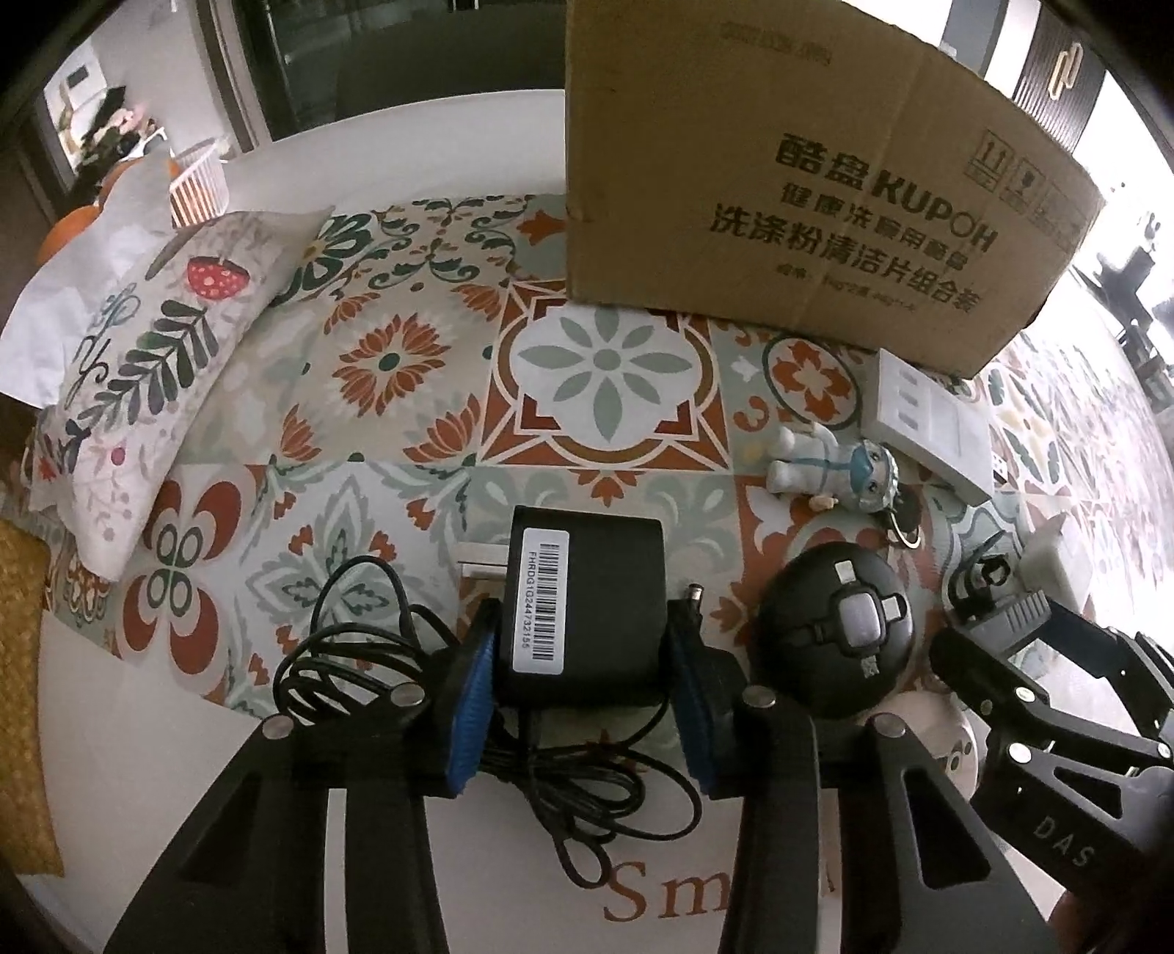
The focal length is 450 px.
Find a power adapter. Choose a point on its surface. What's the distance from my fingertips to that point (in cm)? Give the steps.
Where the fingertips would meet: at (581, 616), depth: about 13.1 cm
Power adapter: at (585, 614), depth: about 10.6 cm
Ahead = object depth - fingertip depth = 10.6 - 13.1 = -2.5 cm
Right of the fingertips: about 0.1 cm
Down from the fingertips: about -0.7 cm
Distance = sqrt(ahead^2 + right^2 + down^2) = sqrt((-2.5)^2 + 0.1^2 + (-0.7)^2) = 2.6 cm
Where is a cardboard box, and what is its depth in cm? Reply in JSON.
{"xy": [784, 164], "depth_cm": 10.6}
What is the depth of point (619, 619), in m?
0.106
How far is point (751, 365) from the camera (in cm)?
17.7
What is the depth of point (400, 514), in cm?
14.8
